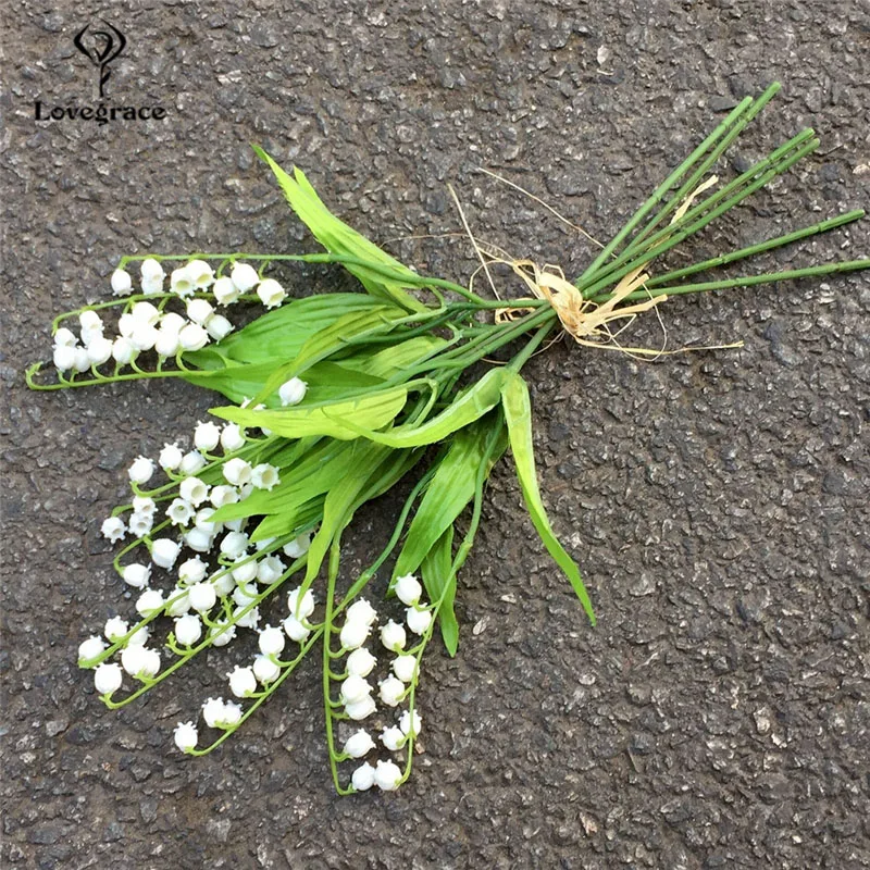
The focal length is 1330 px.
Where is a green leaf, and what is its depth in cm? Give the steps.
Pixel: (530, 481)
Endpoints: (510, 372), (593, 624)
Span in pixels = sqrt((593 - 510)^2 + (624 - 372)^2) = 265 px
Real span ≈ 9.9 cm
Depth = focal length * real span / span in pixels = 1330 * 9.9 / 265 = 49.7 cm
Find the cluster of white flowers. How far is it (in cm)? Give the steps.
Pixel: (160, 321)
Endpoints: (53, 353), (273, 280)
Span in pixels = sqrt((273 - 53)^2 + (353 - 280)^2) = 232 px
Real span ≈ 9.3 cm
Depth = focal length * real span / span in pixels = 1330 * 9.3 / 232 = 53.3 cm
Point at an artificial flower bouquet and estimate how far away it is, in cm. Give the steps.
Pixel: (353, 444)
Endpoints: (86, 666), (771, 91)
Span in pixels = sqrt((771 - 86)^2 + (666 - 91)^2) = 894 px
Real span ≈ 35.5 cm
Depth = focal length * real span / span in pixels = 1330 * 35.5 / 894 = 52.8 cm
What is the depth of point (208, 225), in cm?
56.2
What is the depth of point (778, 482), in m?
0.547
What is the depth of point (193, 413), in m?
0.559
